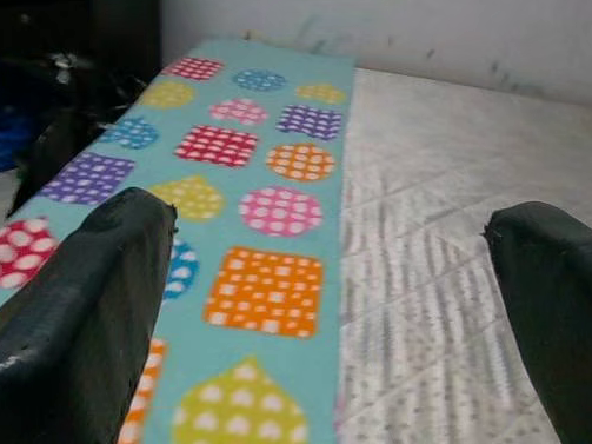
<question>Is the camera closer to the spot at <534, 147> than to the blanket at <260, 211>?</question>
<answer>Nope</answer>
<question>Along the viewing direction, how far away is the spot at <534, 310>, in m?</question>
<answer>Estimated at 0.088 m.</answer>
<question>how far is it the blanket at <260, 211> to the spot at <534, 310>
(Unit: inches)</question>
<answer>That's roughly 25.8 in.</answer>
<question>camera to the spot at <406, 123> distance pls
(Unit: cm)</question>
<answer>It's roughly 106.6 cm from the lens.</answer>
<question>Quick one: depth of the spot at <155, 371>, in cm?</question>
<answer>It's roughly 49.7 cm from the lens.</answer>
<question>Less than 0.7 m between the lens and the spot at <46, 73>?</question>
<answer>Nope</answer>
